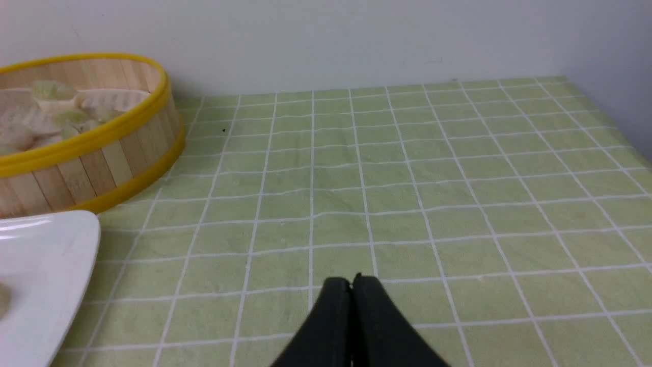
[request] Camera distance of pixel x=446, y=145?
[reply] Looks like 18.5 in.
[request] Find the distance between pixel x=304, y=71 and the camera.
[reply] Its depth is about 23.1 in.
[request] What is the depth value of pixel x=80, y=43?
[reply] Depth: 22.2 in.
